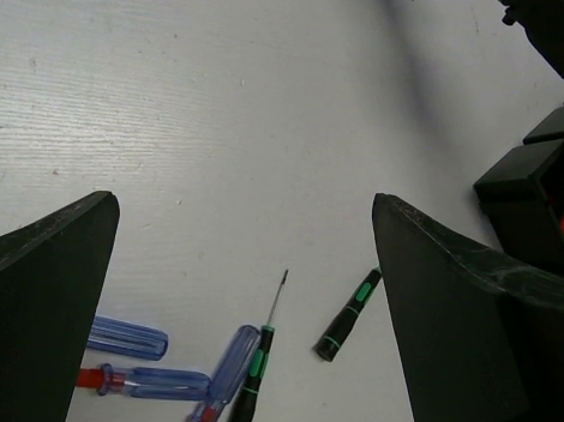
Q: What distance separates the black-green screwdriver at x=243, y=405 from the camera? A rough figure will do.
A: Around 0.36 m
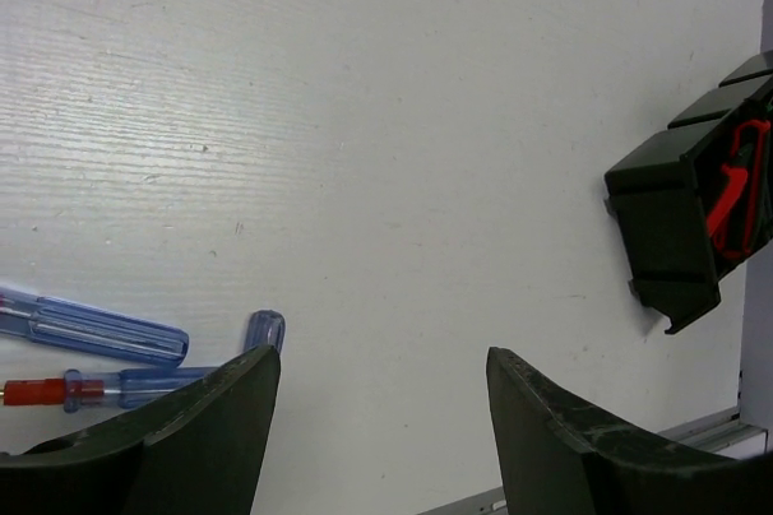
Q: What distance separates the screwdriver at x=44, y=320 from the camera? A rough figure will do.
A: Around 0.22 m
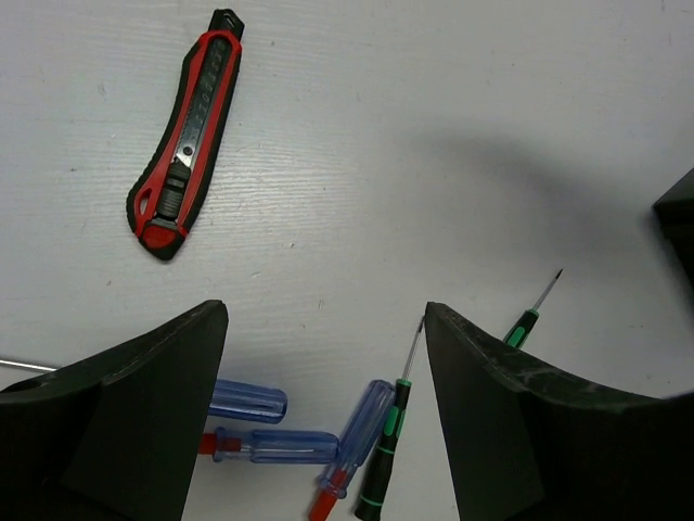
Q: What distance separates the red-and-black knife from the camera? A rough figure will do.
A: Around 0.25 m
